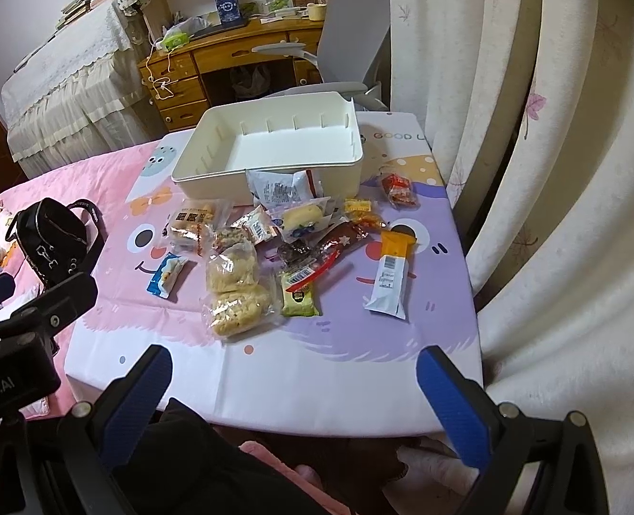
Along the optical axis, what's the offset from pixel 526,141 to pixel 153,106?
a: 183.5 cm
b: 119.4 cm
b
Is the gap between the camera and pixel 476,64 smaller than 60 cm?
a: No
b: Yes
b
Would pixel 206,302 be more than 20 cm from the camera in this shot?
a: Yes
b: No
a
How far is pixel 415,249 from me, looking through this camera?
a: 21.3 cm
b: 42.2 cm
c: 83.5 cm
d: 10.8 cm
b
Can you tell how far pixel 283,66 is from the camera?
a: 44.7 cm
b: 82.7 cm
c: 284.0 cm
d: 153.3 cm
d
camera to pixel 319,271 distance pls
a: 82.4 cm
b: 39.0 cm
b
